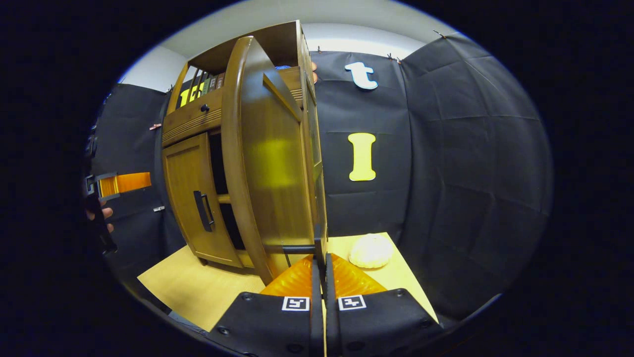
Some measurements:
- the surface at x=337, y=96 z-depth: 81.3 cm.
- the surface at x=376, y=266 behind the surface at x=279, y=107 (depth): 22.5 cm.
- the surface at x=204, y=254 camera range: 43.2 cm.
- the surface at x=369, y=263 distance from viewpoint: 40.1 cm.
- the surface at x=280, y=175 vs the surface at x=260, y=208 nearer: The surface at x=260, y=208.
